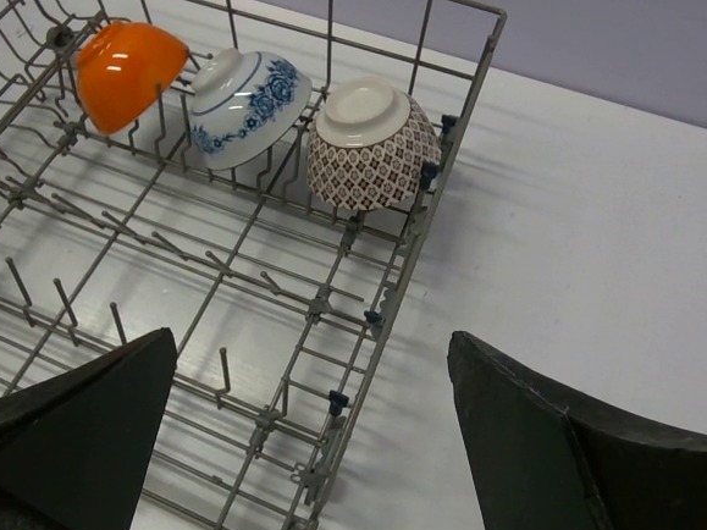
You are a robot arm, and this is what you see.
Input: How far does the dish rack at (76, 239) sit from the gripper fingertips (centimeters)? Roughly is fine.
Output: About 39 centimeters from the dish rack at (76, 239).
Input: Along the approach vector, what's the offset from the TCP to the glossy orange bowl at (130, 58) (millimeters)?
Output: 319 millimeters forward.
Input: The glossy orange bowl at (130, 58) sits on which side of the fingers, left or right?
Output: Left for the glossy orange bowl at (130, 58).
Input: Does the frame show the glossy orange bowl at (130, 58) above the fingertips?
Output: Yes.
